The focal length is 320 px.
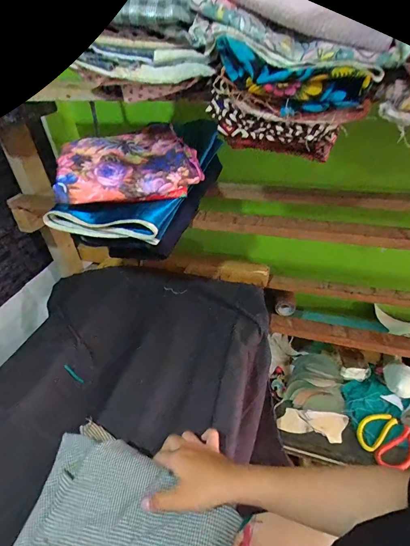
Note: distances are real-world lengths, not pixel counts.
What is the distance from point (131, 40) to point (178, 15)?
79 millimetres

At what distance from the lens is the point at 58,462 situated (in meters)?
0.454

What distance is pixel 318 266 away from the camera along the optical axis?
3.324 feet

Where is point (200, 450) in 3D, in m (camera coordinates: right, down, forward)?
(-0.006, 0.233, 0.418)

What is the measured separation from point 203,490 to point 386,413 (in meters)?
0.562

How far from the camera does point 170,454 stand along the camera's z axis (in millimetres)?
410

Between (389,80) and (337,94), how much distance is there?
62mm

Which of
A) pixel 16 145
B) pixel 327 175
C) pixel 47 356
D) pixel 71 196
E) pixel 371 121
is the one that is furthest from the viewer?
pixel 327 175

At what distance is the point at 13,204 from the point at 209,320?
499 mm

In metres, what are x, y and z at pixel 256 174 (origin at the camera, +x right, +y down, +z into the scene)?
(0.154, -0.295, 0.950)

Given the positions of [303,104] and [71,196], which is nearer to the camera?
[303,104]

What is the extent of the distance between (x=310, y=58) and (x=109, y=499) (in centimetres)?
58.0

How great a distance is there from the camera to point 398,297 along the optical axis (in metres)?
0.731

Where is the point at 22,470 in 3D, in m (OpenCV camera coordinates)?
(-0.273, 0.295, 0.477)

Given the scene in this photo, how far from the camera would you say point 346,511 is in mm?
340

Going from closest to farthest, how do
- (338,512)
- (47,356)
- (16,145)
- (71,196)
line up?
(338,512) < (71,196) < (47,356) < (16,145)

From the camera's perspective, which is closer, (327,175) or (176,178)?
(176,178)

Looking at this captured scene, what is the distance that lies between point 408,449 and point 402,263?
0.443 meters

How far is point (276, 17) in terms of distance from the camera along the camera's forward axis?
36.2 centimetres

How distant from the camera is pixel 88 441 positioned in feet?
1.521

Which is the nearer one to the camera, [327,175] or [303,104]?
[303,104]

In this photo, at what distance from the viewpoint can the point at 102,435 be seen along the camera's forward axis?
0.482m

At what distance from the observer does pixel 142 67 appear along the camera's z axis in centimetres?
42.9
